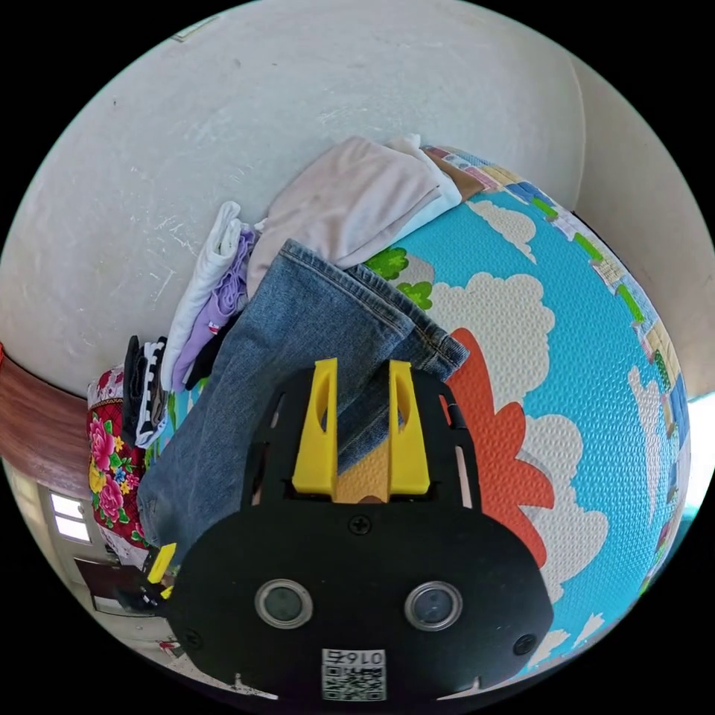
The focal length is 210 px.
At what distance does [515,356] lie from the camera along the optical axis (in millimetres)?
180

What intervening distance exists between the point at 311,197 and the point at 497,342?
0.418 meters

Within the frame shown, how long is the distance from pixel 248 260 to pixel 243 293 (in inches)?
4.18

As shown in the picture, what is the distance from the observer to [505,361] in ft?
0.606

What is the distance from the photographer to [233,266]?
389 millimetres

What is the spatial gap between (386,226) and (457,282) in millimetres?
131

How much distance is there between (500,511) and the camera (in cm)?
14.3

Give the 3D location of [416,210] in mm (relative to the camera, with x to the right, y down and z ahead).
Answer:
(80, -221, 248)

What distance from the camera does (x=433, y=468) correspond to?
63mm

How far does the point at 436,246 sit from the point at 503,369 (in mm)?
201

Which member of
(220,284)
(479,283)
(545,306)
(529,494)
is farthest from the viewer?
(220,284)

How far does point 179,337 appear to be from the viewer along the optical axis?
15.26 inches

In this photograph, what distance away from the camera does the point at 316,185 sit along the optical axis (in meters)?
0.352

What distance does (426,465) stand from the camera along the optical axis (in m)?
0.065

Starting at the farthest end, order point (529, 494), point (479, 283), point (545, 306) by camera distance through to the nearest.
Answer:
point (479, 283)
point (545, 306)
point (529, 494)

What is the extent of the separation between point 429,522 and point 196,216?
2.626 feet

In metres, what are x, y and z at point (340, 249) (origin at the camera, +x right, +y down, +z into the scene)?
(-0.029, -0.160, 0.267)

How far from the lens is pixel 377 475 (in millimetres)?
211

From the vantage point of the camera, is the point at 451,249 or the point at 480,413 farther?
the point at 451,249

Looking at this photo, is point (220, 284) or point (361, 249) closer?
point (361, 249)

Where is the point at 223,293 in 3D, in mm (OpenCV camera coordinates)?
(-279, -144, 357)

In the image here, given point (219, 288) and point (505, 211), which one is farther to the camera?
point (219, 288)

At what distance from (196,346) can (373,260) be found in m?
0.425
